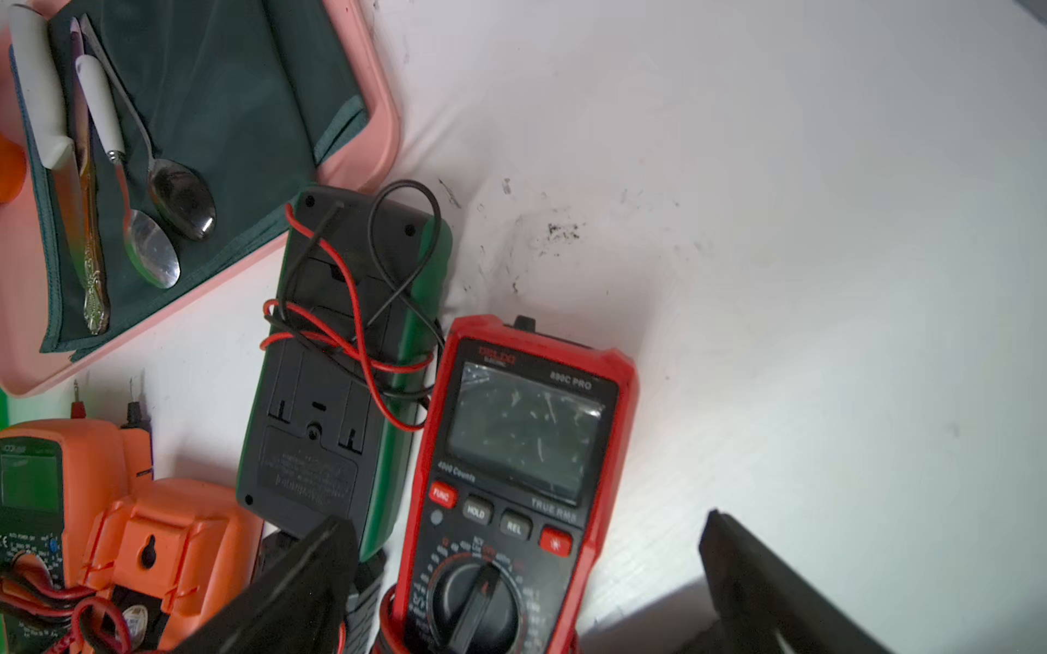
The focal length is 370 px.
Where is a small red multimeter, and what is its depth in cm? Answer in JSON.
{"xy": [529, 423], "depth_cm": 14.1}
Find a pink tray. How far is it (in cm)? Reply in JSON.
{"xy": [357, 167], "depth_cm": 21.7}
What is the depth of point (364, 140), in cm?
21.6
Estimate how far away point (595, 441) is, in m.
0.135
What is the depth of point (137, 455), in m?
0.251
